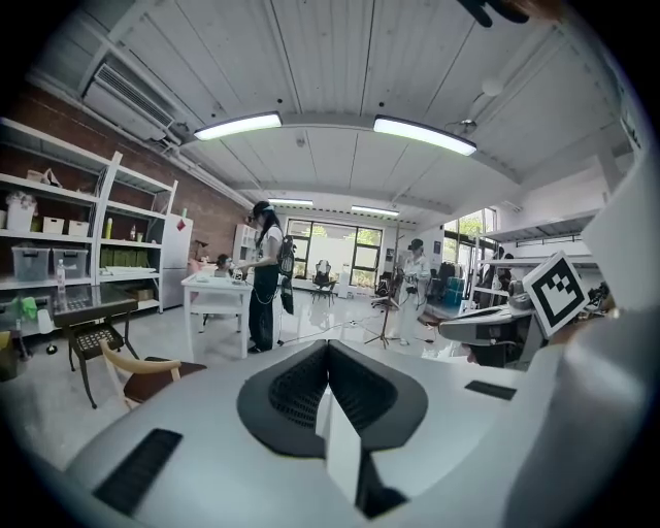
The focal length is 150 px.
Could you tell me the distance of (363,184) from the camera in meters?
3.157

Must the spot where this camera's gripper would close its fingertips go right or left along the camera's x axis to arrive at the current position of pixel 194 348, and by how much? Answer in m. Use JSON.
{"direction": "left", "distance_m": 1.457}

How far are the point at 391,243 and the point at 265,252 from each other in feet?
12.575

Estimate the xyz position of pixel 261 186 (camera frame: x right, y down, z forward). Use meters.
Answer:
(-1.664, -2.018, 3.503)

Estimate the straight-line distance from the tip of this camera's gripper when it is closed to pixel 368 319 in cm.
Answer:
346.7

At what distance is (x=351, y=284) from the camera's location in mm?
4518

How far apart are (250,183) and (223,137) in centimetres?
169.6

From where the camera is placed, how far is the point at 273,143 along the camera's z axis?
2.096m

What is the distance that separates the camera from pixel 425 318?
320.5 cm

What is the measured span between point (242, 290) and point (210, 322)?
1356 millimetres

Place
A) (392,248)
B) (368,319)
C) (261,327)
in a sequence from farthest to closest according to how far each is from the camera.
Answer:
1. (392,248)
2. (368,319)
3. (261,327)

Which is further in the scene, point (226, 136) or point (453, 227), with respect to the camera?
point (453, 227)

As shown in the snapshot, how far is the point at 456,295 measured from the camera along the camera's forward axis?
13.261ft

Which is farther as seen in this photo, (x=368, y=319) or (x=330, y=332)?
(x=368, y=319)

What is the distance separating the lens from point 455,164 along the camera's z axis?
5.916 ft

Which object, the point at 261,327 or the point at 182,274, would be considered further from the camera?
the point at 182,274

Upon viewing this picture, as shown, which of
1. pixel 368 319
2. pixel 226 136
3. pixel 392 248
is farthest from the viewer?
pixel 392 248

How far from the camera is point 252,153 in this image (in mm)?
2338

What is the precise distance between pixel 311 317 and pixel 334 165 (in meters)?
2.971

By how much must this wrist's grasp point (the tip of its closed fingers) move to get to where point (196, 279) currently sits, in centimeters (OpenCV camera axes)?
(-112.1, 6.6, 98.2)

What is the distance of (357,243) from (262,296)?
3471mm

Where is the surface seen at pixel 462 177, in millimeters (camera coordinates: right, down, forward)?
(2421, -1584, 2048)

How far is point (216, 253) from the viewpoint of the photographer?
3.526 m

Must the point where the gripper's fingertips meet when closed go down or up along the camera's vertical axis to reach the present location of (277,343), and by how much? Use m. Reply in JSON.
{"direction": "down", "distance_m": 0.927}

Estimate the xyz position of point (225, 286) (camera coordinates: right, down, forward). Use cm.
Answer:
(-87.7, 17.4, 119.4)

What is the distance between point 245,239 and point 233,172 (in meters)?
1.954

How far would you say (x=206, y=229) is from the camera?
3119 mm
